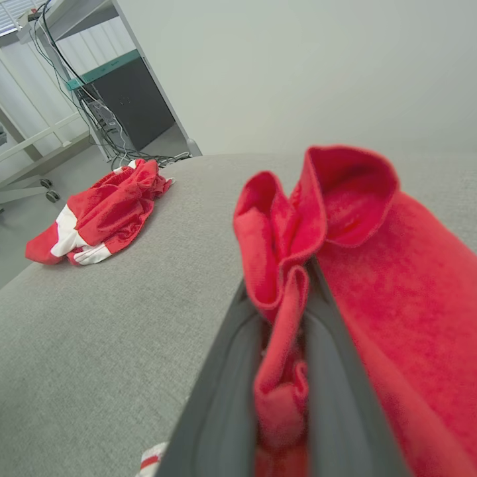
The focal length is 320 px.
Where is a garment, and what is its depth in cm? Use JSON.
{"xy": [104, 214], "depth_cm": 36.6}
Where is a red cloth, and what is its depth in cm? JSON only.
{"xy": [475, 352], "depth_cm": 13.3}
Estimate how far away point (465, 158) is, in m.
0.31
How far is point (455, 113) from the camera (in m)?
0.55
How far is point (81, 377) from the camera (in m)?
0.24
